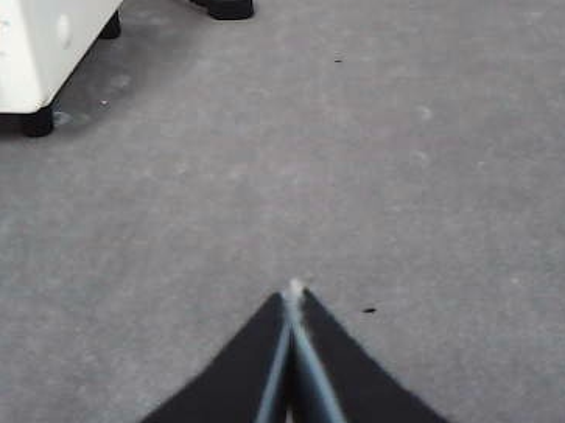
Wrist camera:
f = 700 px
> What's the distance to the point at (83, 185) from the camera position? Reply in plain English.
Estimated at 367 millimetres.
> In terms of depth, which comes first from the camera: the point at (545, 290) or the point at (291, 408)? Reply in plain English.
Going with the point at (291, 408).
> Compare the point at (492, 34) with the point at (195, 403): which one is closer to the camera? Reply in plain English.
Pretty sure it's the point at (195, 403).
> Range to the point at (321, 218)? Reply in plain English.
Roughly 343 millimetres.
